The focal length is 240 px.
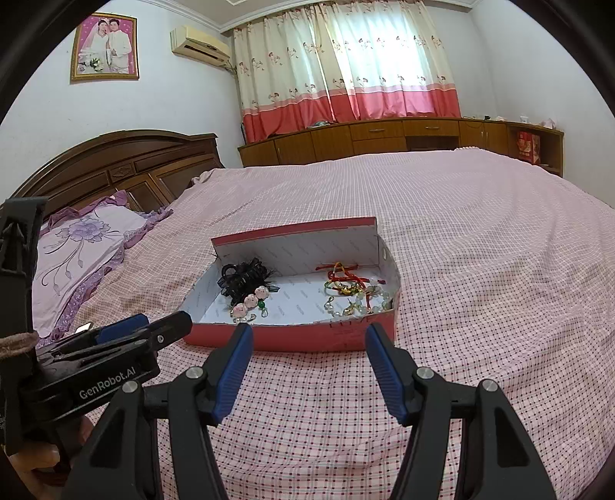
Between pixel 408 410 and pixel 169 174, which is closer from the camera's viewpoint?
pixel 408 410

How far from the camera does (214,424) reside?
6.0 centimetres

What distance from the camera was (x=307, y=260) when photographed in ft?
1.22

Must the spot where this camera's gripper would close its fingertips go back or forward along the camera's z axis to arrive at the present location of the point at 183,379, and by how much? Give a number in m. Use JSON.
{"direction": "back", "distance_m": 0.061}

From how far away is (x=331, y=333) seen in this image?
220 millimetres

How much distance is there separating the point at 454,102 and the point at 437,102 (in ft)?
0.65

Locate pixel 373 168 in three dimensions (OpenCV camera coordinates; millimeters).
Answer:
(271, -409, 891)

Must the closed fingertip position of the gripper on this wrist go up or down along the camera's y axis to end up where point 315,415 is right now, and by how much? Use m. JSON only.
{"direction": "down", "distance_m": 0.092}

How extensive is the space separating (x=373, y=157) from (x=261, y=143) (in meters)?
1.50

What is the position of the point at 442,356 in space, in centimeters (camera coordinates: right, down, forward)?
(13.2, 8.8, 19.2)

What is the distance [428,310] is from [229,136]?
94.80 inches

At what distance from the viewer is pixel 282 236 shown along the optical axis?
35.6 cm

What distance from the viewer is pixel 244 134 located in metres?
2.27

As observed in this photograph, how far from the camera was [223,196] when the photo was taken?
0.97 meters

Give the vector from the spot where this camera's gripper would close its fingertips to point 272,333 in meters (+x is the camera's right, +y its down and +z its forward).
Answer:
(-0.037, 0.031, 0.101)

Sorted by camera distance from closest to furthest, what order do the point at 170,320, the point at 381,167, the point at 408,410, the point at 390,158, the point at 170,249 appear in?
1. the point at 408,410
2. the point at 170,320
3. the point at 170,249
4. the point at 381,167
5. the point at 390,158

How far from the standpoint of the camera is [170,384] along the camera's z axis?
0.212ft

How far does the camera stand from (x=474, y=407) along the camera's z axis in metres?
0.06

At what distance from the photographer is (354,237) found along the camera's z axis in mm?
336

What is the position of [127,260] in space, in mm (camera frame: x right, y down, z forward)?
(-550, -20, 564)

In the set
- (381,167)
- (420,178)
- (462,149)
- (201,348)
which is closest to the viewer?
(201,348)

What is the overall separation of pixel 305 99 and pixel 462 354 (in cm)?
258.0

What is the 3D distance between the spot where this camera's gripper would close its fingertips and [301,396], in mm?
108

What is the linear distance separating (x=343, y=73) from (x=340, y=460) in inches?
108.44

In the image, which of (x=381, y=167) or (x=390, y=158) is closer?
(x=381, y=167)

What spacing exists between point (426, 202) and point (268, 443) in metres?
0.56

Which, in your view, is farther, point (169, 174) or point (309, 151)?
point (309, 151)
